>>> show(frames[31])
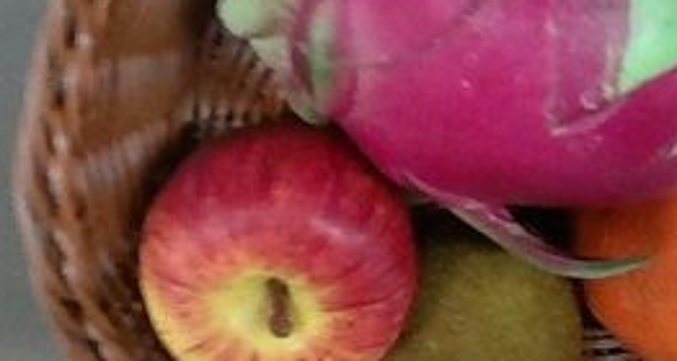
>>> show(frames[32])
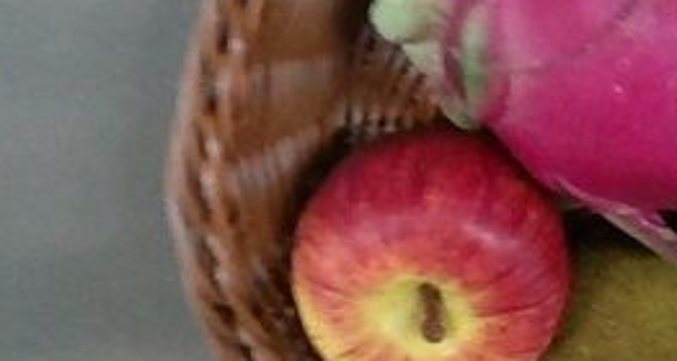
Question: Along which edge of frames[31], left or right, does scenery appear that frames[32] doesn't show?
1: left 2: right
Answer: 2: right

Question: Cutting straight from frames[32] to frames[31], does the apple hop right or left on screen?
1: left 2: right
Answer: 1: left

